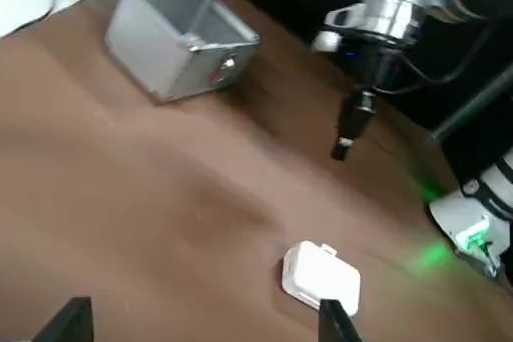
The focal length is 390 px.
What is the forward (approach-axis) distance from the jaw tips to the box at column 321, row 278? 13.9 inches more.
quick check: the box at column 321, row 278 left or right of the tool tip Right, I think.
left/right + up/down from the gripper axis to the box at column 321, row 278 It's 5.0 inches to the right and 5.1 inches down.
